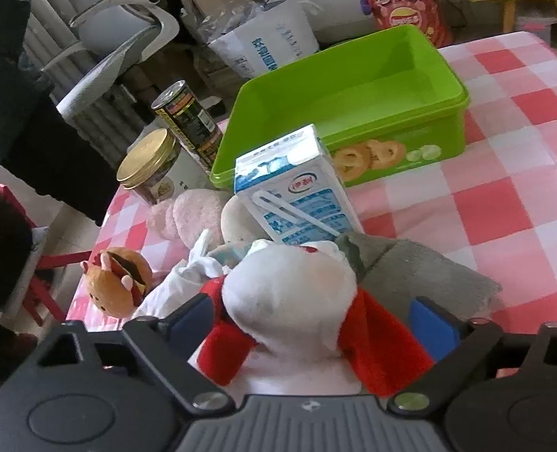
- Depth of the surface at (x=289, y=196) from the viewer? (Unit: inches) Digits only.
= 8.9
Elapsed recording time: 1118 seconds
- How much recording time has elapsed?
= 1118 seconds
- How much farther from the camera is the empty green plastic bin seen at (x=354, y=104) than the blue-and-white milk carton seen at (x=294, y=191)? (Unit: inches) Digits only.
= 7.1
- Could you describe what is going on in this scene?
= A cluttered table holds a bin, a carton, a couple of cans and several soft toys and crumpled fabrics. Dark gripper fingers reach in from the bottom of the view, close to a white and red item. More objects, including a white container, can be seen in the background.
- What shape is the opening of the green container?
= The opening is roughly rectangular with rounded corners.
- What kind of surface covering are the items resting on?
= The items are resting on a red-and-white checkered cloth.
